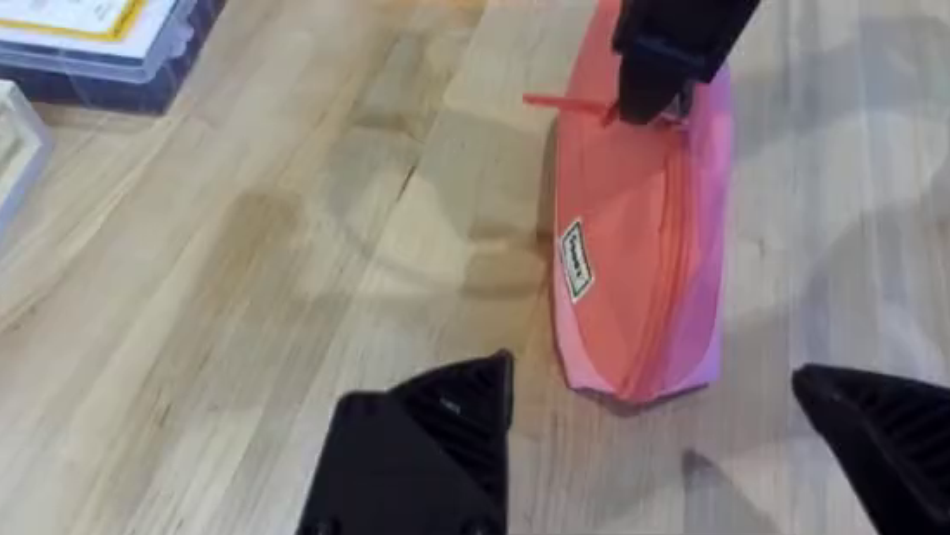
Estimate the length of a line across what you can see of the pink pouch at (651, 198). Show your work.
Actual size ≈ 8.3 cm
Edges: (558, 205), (725, 194)
Size in the image = √((725 − 558)² + (205 − 194)²) = 167 px
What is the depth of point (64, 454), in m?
0.269
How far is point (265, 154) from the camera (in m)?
0.366
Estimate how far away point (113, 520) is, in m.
0.259
